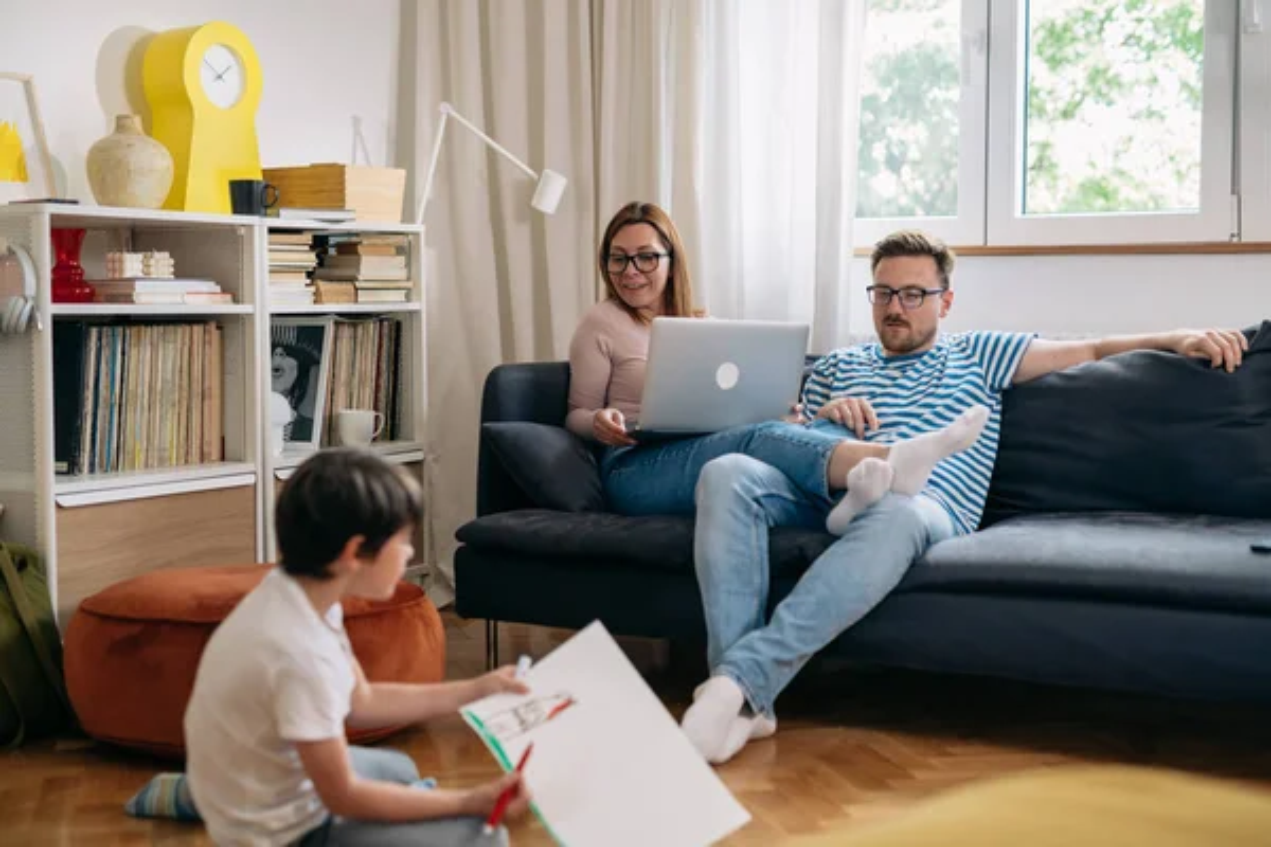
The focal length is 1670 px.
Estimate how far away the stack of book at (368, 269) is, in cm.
426.6
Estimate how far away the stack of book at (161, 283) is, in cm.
369.5
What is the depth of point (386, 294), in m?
4.30
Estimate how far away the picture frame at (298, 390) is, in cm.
419.9
